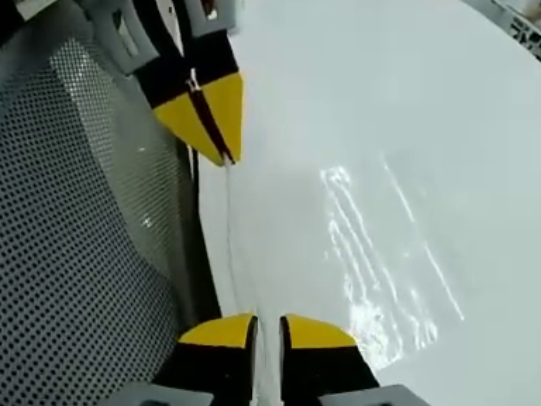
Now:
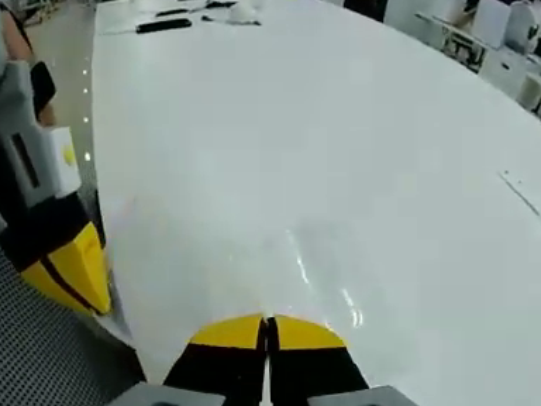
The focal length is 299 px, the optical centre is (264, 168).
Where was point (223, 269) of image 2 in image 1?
[312, 193]
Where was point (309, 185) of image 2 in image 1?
[397, 129]
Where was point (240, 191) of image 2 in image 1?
[331, 121]
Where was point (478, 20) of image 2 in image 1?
out of view
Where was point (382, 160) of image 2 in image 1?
[463, 122]
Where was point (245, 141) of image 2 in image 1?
[336, 78]
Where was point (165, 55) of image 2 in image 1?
out of view
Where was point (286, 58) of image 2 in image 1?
[371, 12]
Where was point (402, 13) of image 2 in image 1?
out of view
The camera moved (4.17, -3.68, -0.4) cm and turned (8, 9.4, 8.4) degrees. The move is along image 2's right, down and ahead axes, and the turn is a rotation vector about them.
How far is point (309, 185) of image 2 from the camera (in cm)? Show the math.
In image 1: (397, 129)
Lens distortion: too large to triangulate
Estimated depth ≈ 34.3 cm
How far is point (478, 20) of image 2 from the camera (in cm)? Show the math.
In image 1: out of view, so can't triangulate
Estimated depth ≈ 160.7 cm
